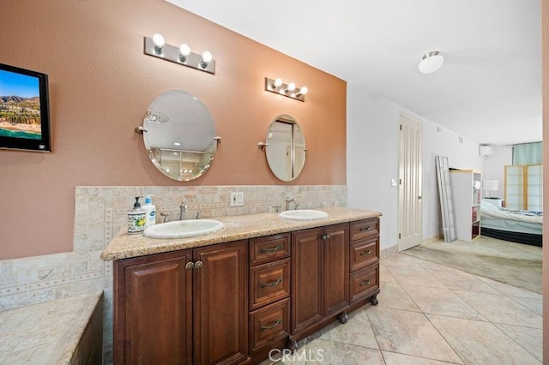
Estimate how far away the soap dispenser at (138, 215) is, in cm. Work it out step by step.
Edges: (137, 196), (137, 233)
Real size ≈ 20.9 cm
Size in pixels = 233 - 196 = 37 px
Focal length ≈ 210 px
Distance = focal length · real size / size in pixels = 210 · 20.9 / 37 = 118.6 cm
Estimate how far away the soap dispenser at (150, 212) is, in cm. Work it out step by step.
Edges: (146, 195), (153, 224)
Real size ≈ 18.7 cm
Size in pixels = √((153 - 146)² + (224 - 195)²) = 30 px
Distance = focal length · real size / size in pixels = 210 · 18.7 / 30 = 130.9 cm
